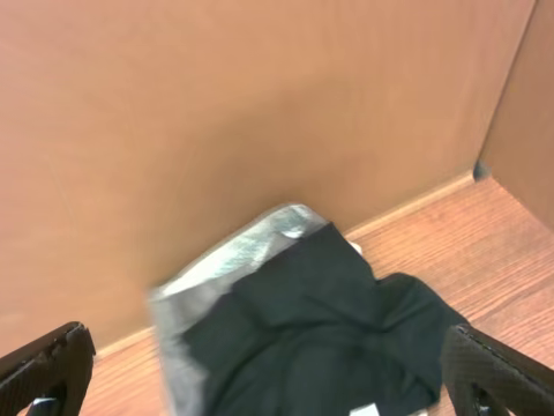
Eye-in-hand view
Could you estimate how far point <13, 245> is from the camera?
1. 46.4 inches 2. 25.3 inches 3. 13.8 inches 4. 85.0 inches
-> 3
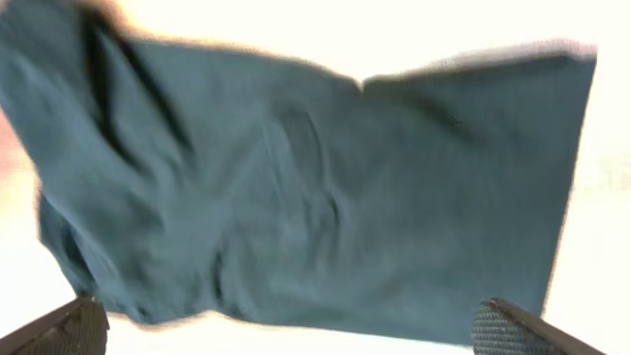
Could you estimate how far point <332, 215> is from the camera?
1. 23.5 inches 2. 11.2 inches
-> 2
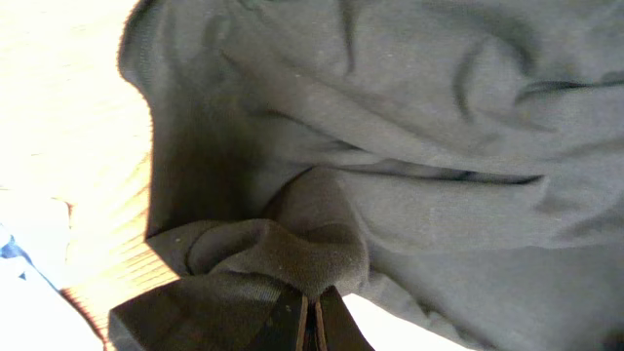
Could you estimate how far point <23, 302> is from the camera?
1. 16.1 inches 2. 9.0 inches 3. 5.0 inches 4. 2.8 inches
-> 2
